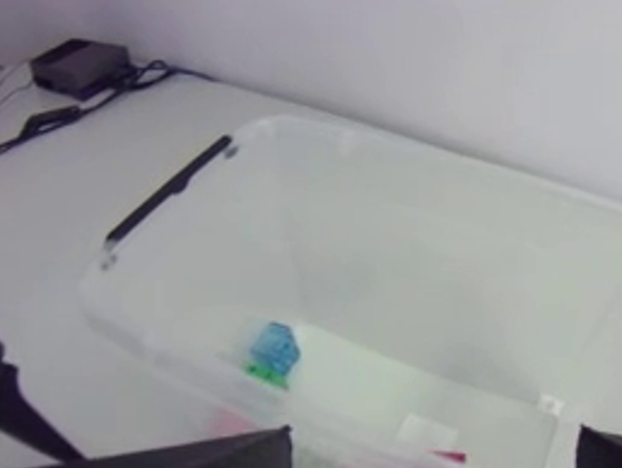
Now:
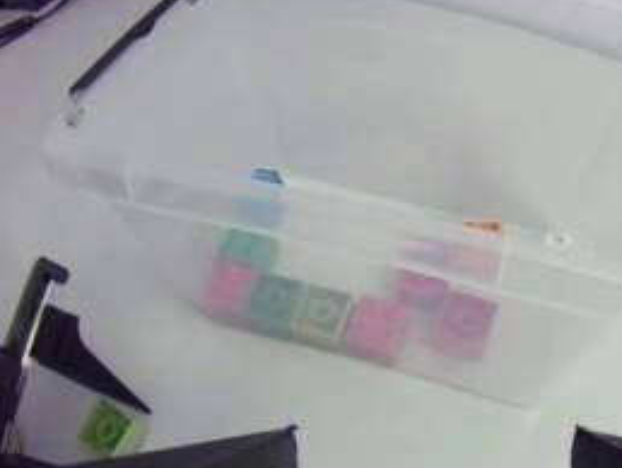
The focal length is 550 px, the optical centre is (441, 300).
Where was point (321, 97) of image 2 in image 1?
[338, 260]
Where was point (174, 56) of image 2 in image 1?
[204, 212]
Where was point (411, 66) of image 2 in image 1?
[421, 244]
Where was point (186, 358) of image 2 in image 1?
out of view
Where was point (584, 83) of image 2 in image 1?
[579, 275]
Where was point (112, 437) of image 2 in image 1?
out of view
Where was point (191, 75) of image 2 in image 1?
[219, 231]
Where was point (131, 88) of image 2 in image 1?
[162, 239]
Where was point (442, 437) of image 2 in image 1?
out of view
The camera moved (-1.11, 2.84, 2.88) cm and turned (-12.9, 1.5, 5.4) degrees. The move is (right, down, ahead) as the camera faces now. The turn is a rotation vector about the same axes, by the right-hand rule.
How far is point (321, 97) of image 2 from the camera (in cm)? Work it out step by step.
Match in image 1: (338, 260)
Lens distortion: too large to triangulate
Depth ≈ 34.7 cm
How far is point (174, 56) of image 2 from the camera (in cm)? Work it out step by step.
Match in image 1: (204, 212)
Lens distortion: too large to triangulate
Depth ≈ 25.5 cm
